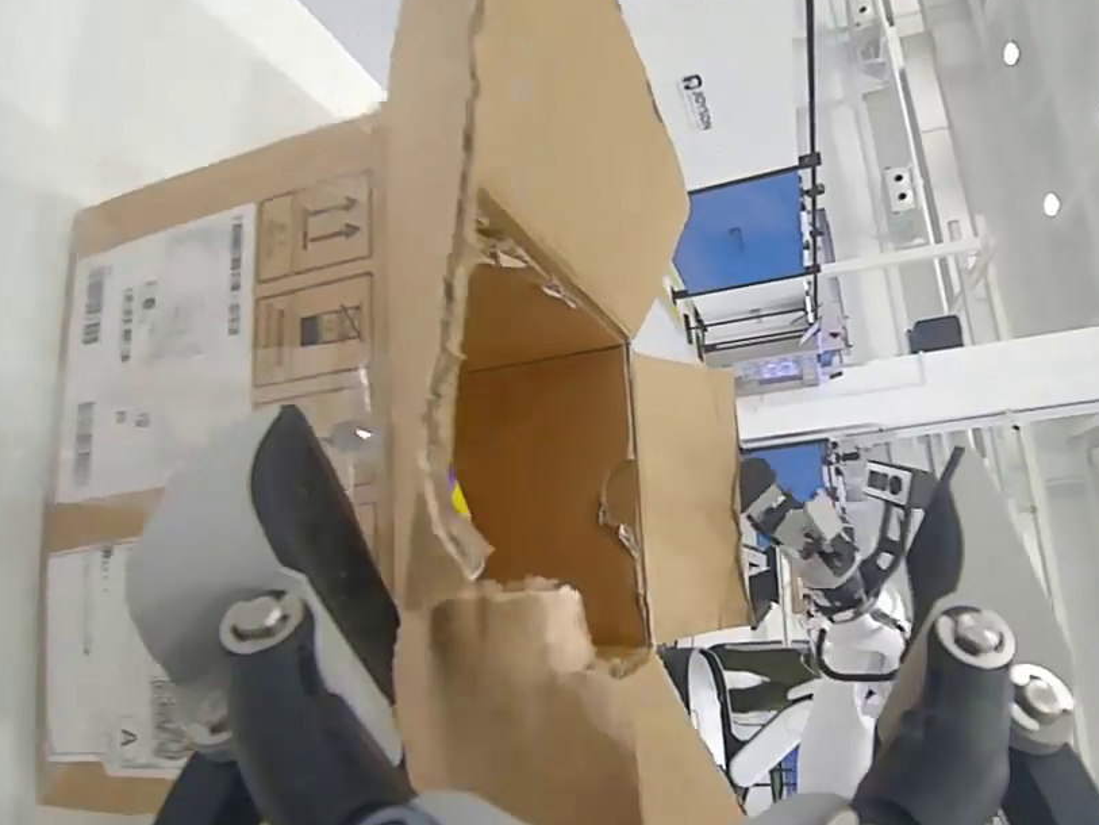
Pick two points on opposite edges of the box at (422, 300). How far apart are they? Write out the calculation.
Real size ≈ 34.7 cm
Edge pixels: (72, 284), (648, 311)
Size in pixels = √((648 − 72)² + (311 − 284)²) = 577 px
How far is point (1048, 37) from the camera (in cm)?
737.4
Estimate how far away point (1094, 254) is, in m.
7.20
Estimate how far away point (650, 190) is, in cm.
44.0
